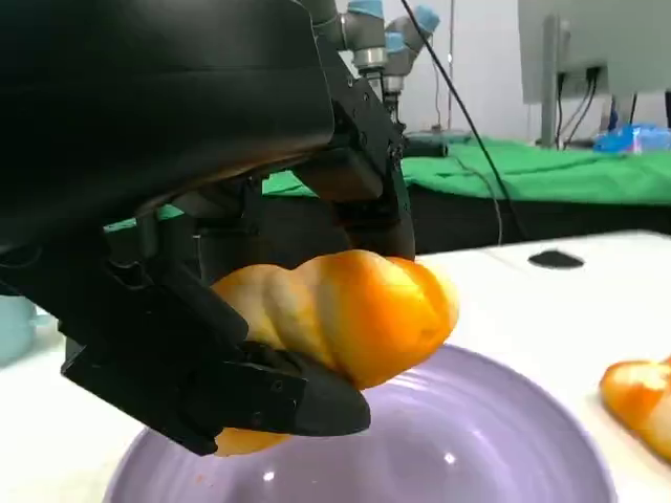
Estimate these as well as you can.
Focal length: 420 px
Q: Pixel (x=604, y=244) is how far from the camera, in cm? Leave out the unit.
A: 50.0
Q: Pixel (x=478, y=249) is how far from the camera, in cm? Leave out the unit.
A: 51.9
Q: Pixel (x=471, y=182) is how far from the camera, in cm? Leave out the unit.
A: 51.8
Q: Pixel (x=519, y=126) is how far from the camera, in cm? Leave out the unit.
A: 158.9
